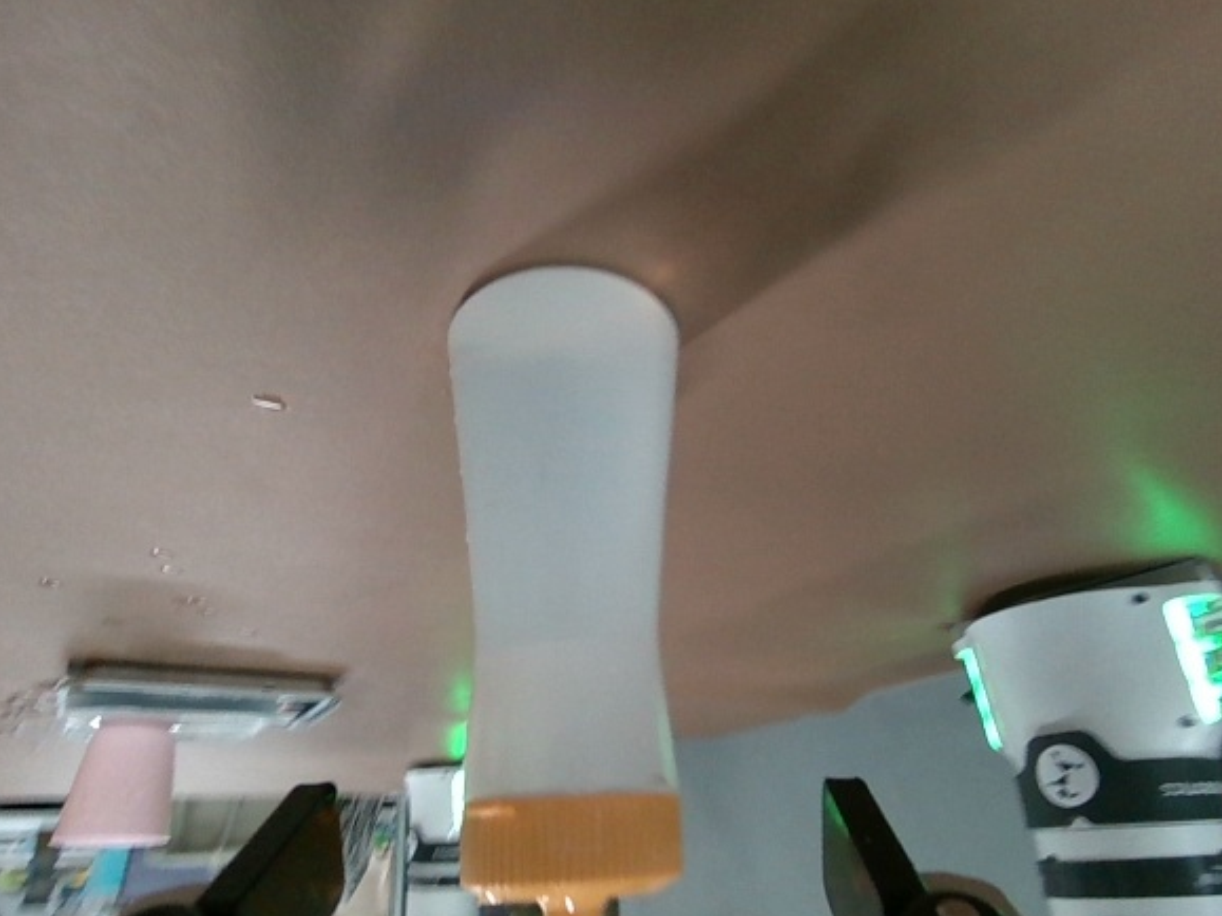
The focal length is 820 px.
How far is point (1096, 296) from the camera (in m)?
0.256
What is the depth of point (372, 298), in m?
0.239
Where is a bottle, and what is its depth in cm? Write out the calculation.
Position in the image: (564, 596)
Opposite edges: (476, 631), (659, 630)
Span in pixels = sqrt((659 - 476)^2 + (631 - 630)^2) = 183 px
True span: about 4.9 cm
Distance = focal length * true span / span in pixels = 820 * 4.9 / 183 = 22.0 cm
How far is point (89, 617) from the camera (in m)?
0.516
